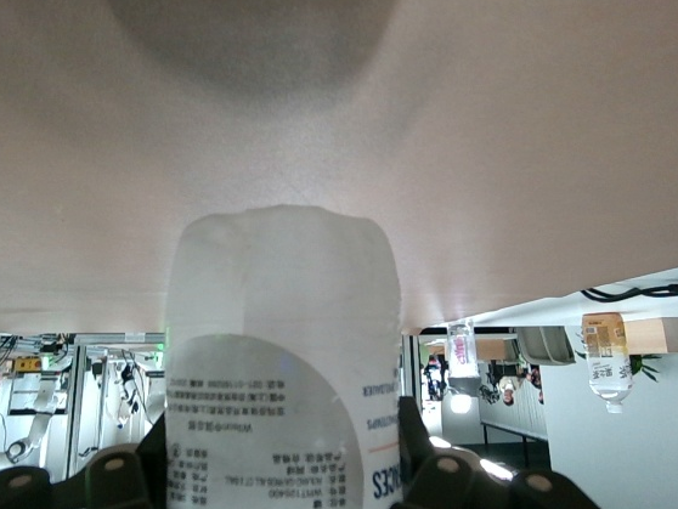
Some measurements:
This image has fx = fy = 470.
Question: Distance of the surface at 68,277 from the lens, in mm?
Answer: The depth is 468 millimetres.

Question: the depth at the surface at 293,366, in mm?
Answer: Estimated at 118 millimetres.

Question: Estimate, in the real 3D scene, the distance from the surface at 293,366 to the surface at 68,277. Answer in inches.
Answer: Roughly 17.2 inches in a straight line.

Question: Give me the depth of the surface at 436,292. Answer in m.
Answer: I'd estimate 0.621 metres.

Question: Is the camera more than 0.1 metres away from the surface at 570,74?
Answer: Yes

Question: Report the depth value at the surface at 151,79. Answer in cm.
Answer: 15.1 centimetres.

